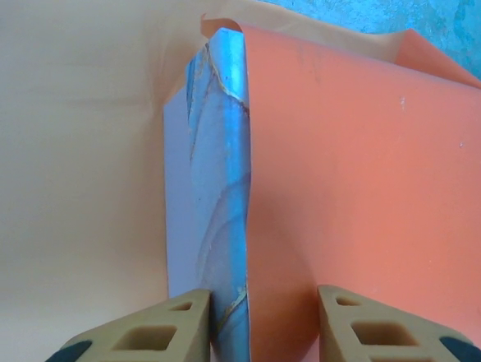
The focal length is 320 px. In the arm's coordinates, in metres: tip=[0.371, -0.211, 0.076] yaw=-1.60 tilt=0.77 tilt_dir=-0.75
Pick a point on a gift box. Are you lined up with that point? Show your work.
Gift box: pixel (215, 197)
Spot straight below the gripper: (262, 302)
Gap right in the image ≈ -0.016 m
Gap up in the image ≈ 0.030 m
Image right, in the arm's axes = (cos(yaw), sin(yaw)) = (cos(-1.60), sin(-1.60)) = (-0.029, -1.000)
Image up, in the arm's axes = (-sin(yaw), cos(yaw)) = (1.000, -0.029)
Move = gap right × image right + gap up × image up = -0.016 × (-0.029, -1.000) + 0.030 × (1.000, -0.029) = (0.030, 0.015) m
New position = tip + move = (0.371, -0.211) + (0.030, 0.015) = (0.401, -0.196) m
Distance to move = √(0.030² + 0.015²) = 0.034 m
Lined up (within 0.02 m)? 0.034 ≥ 0.02, so no
